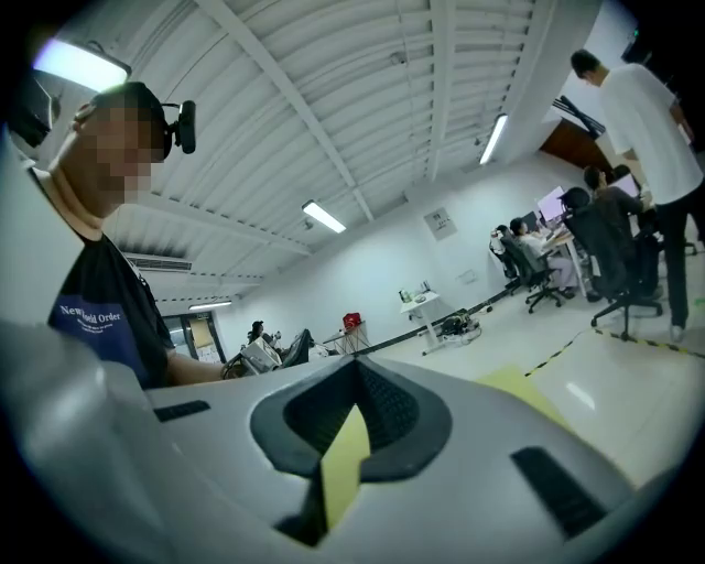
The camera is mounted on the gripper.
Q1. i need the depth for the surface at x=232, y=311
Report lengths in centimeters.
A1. It's roughly 461.6 cm from the lens.

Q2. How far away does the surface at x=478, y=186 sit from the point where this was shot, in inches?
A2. It's roughly 111.5 in from the lens.

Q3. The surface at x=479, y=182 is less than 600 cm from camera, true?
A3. Yes

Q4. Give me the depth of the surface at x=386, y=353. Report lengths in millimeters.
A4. Somewhere near 3096 mm.

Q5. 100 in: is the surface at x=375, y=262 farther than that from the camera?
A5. Yes

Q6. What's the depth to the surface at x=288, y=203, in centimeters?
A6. It's 235.3 cm away.

